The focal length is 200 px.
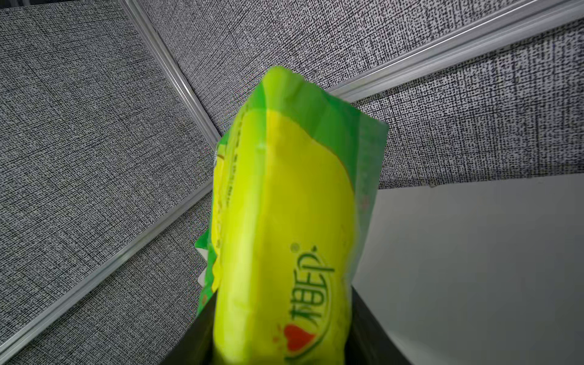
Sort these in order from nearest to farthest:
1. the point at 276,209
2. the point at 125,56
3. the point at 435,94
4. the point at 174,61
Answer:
the point at 276,209 < the point at 435,94 < the point at 125,56 < the point at 174,61

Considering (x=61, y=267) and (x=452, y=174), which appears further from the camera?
(x=61, y=267)

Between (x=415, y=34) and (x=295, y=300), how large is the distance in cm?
35.2

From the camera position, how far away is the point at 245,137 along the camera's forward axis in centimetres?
6.1

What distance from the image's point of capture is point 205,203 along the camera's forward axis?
0.713 metres

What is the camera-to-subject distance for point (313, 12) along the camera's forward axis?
33.7 centimetres

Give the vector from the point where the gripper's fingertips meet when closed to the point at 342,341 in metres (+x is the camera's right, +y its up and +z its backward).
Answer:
(0.016, 0.006, 0.035)

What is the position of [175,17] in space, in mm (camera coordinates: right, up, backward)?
(-284, 389, -532)

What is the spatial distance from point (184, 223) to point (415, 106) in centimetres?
67.4

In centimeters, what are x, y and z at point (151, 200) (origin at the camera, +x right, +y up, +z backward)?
(-39.0, -6.4, -60.1)

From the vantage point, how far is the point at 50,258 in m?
0.457

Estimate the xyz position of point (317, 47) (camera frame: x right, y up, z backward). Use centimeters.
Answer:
(6.0, 21.6, -36.4)

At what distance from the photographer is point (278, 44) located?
1.333 feet

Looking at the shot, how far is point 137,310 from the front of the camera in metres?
0.564

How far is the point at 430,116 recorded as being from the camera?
0.321m

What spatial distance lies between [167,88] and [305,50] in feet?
1.600

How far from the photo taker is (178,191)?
654 millimetres

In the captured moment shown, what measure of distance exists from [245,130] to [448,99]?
354 mm

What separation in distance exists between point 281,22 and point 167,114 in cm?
45.5

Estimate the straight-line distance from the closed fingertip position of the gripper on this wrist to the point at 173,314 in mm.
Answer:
717

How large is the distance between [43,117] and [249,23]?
0.502 m

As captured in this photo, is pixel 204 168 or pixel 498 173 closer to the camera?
pixel 498 173

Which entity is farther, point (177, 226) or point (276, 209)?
point (177, 226)

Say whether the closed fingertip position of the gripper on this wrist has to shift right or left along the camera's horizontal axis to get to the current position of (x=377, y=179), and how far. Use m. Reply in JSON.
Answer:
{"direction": "right", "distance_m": 0.032}

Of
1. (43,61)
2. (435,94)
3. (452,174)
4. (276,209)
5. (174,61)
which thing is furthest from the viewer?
(174,61)

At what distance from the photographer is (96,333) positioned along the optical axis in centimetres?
50.4

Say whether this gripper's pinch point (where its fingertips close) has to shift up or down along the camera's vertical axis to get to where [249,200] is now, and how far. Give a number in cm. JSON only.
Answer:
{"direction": "up", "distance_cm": 4.5}
